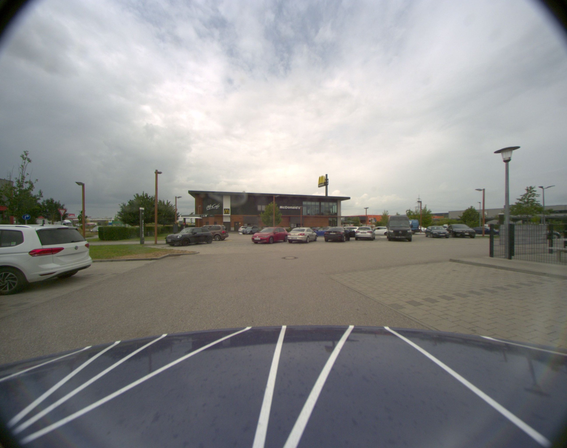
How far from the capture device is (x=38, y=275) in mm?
4790

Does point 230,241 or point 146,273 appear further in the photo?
point 230,241

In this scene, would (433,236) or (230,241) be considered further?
(433,236)

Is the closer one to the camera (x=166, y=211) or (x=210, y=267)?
(x=210, y=267)

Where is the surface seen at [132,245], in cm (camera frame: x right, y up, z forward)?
(-1273, -159, 1672)

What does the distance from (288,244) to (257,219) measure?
32898 millimetres

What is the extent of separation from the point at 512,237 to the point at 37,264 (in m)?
14.2

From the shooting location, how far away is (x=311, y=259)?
9.18 m

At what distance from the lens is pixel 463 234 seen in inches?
925

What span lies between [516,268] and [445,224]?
48.3 metres

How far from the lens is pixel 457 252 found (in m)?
10.9

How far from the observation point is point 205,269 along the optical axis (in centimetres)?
766

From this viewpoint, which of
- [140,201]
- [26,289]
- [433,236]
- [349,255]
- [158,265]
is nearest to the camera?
[26,289]

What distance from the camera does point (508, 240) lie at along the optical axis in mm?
7263

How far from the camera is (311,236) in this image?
1818 cm

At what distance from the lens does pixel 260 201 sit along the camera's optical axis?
4991 cm

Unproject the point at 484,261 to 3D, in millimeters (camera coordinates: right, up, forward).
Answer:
(7240, -1259, 7203)

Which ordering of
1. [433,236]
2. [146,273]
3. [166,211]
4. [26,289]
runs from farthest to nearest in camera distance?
[166,211]
[433,236]
[146,273]
[26,289]

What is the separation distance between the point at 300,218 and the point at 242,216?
14724 millimetres

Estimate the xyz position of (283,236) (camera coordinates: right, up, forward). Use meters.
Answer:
(-0.07, -0.96, 18.82)

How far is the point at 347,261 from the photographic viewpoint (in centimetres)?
858

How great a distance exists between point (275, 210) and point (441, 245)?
19.0 m

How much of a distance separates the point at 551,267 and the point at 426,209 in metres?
35.8
